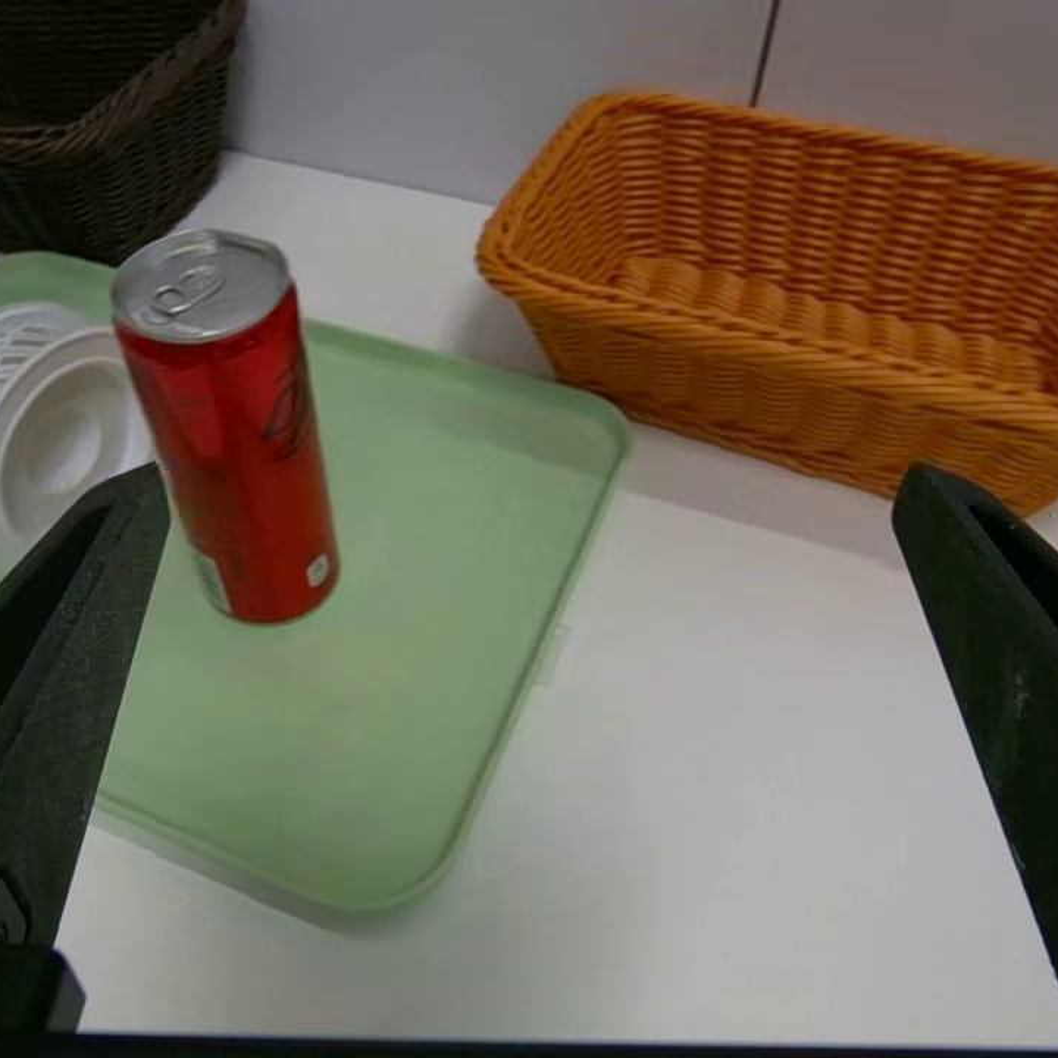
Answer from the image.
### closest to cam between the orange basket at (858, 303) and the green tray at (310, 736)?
The green tray.

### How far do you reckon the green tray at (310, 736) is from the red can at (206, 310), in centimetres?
16 cm.

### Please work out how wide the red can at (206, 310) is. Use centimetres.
5 cm.

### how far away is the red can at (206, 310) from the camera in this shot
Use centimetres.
28 cm.

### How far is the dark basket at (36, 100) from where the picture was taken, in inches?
26 in.

